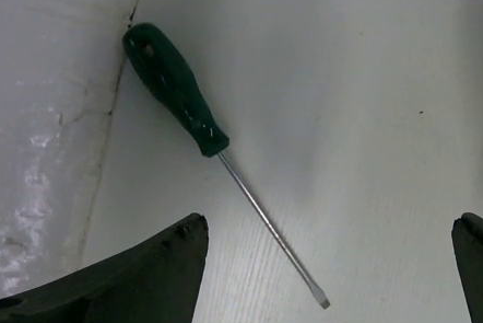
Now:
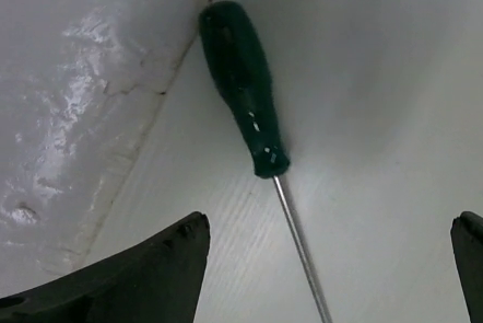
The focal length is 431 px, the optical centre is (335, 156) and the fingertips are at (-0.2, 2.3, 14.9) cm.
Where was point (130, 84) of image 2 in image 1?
[80, 112]
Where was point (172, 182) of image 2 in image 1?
[137, 187]
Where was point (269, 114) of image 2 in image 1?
[198, 101]
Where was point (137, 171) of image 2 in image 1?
[104, 185]
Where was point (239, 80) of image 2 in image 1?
[169, 82]
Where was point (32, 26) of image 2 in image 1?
out of view
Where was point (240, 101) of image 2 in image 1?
[174, 97]
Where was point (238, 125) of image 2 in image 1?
[177, 118]
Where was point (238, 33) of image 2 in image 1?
[158, 47]
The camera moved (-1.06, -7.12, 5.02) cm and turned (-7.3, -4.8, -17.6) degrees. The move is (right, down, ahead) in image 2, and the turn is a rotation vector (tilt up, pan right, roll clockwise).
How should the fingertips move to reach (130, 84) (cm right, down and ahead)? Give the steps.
In image 1: (80, 112)
Lens distortion: small
Without the rotation = (80, 112) rotated by (7.3, 4.8, 17.6) degrees = (152, -10)
Shift in y = -10 - 84 = -94 px
Pixels from centre = -10 - 156 = -166 px
Depth = (focal length * move down - pixels from centre * move ahead) / shift = (431 * (-7.12) - (-166) * 5.02) / (-94) = (-3068.72 - (-833.32)) / (-94) = -2235.4 / (-94) = 23.8 cm
Right of the camera = (x - centre x) * depth / focal length = (130 - 335) * 23.8 / 431 = -11.3 cm
Down from the camera = (y - centre y) * depth / focal length = (84 - 156) * 23.8 / 431 = -4.0 cm
Offset = (right, down, depth) - fingertips = (-11.3, -4.0, 23.8) - (-0.2, 2.3, 14.9) = (-11.1, -6.3, 8.9) cm
If I closed now, would that point be between the fingertips? no
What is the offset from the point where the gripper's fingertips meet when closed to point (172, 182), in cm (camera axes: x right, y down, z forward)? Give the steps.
In image 1: (137, 187)
Lens distortion: small
Without the rotation = (137, 187) rotated by (7.3, 4.8, 17.6) degrees = (186, 78)
Shift in y = 78 - 182 = -104 px
Pixels from centre = 78 - 156 = -78 px
Depth = (focal length * move down - pixels from centre * move ahead) / shift = (431 * (-7.12) - (-78) * 5.02) / (-104) = (-3068.72 - (-391.56)) / (-104) = -2677.16 / (-104) = 25.7 cm
Right of the camera = (x - centre x) * depth / focal length = (172 - 335) * 25.7 / 431 = -9.7 cm
Down from the camera = (y - centre y) * depth / focal length = (182 - 156) * 25.7 / 431 = 1.6 cm
Offset = (right, down, depth) - fingertips = (-9.7, 1.6, 25.7) - (-0.2, 2.3, 14.9) = (-9.5, -0.7, 10.8) cm
If I closed now, would that point be between the fingertips? no
